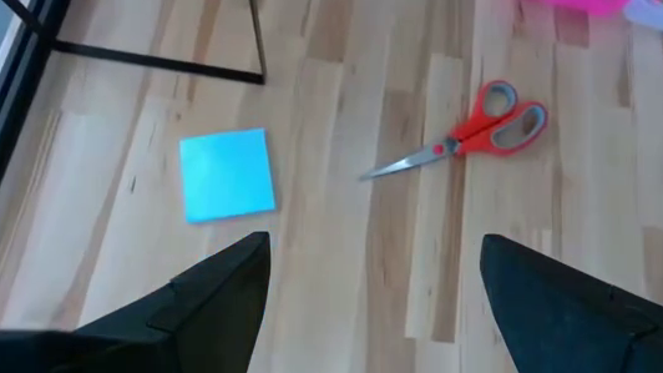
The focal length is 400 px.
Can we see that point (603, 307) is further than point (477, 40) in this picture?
No

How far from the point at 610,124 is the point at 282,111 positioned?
1.137 feet

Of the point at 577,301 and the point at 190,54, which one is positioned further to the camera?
the point at 190,54

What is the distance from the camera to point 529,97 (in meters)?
0.417

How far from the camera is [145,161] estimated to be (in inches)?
14.70

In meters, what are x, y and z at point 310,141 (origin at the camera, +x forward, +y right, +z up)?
(0.389, -0.019, 0.043)

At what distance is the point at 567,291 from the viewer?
0.071m

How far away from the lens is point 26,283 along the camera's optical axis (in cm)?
34.1

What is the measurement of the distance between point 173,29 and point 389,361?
0.376 m

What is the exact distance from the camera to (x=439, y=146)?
0.390 meters

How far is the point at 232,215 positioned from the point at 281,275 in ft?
0.223

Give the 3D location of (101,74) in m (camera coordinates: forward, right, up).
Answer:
(0.391, -0.219, 0.107)

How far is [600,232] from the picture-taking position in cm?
38.6

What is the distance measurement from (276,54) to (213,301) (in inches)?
14.71

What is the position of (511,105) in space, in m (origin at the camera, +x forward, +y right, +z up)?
(0.404, 0.184, 0.083)

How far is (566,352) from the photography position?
0.071 m

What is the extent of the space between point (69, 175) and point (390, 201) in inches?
11.42

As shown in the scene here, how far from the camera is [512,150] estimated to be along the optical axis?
39.0 centimetres

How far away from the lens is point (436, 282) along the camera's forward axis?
363 mm

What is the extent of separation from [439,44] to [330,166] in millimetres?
181

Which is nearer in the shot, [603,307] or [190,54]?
[603,307]

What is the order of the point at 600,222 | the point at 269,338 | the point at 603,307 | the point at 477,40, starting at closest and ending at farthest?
the point at 603,307 < the point at 269,338 < the point at 600,222 < the point at 477,40

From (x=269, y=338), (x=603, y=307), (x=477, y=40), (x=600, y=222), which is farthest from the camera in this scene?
(x=477, y=40)
